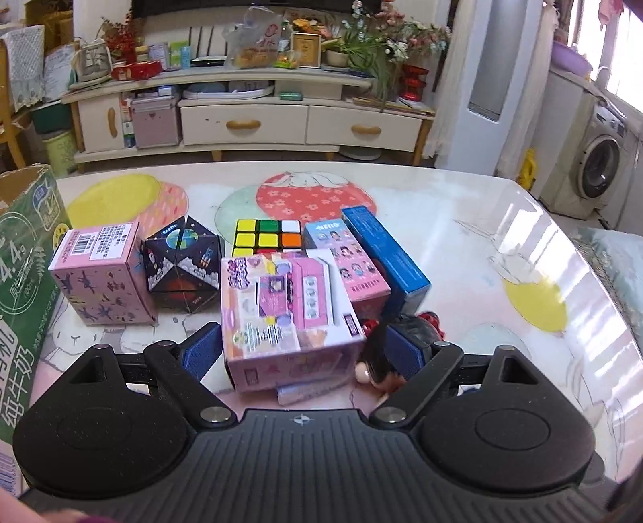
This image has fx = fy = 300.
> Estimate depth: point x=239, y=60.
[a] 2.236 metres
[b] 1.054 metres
b
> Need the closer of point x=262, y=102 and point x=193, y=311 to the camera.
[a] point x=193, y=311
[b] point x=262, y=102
a
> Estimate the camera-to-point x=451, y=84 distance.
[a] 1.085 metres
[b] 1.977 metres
a
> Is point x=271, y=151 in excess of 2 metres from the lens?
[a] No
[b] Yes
a
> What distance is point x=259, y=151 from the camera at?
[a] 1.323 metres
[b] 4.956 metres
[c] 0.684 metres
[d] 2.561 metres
a
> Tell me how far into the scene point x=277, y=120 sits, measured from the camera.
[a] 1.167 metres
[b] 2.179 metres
a
